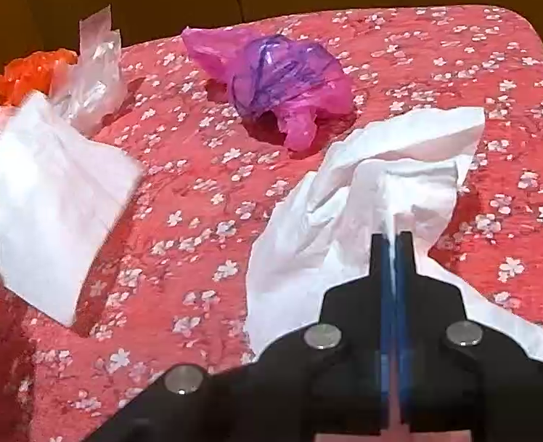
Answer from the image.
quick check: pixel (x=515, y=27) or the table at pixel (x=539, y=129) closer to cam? The table at pixel (x=539, y=129).
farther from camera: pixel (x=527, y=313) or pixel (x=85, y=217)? Pixel (x=85, y=217).
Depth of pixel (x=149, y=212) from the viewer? 26.3 cm.
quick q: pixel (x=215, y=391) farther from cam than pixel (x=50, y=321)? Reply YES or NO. NO.
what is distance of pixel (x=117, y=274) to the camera 23.7 cm.
